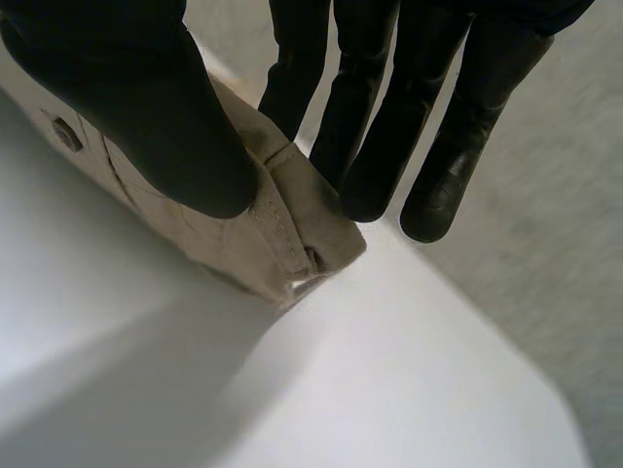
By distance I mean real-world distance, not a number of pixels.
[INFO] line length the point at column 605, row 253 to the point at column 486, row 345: 23cm
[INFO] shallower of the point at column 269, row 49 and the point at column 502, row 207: the point at column 502, row 207
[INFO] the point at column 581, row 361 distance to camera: 63cm
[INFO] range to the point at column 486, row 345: 60cm
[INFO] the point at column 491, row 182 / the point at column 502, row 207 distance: 5cm
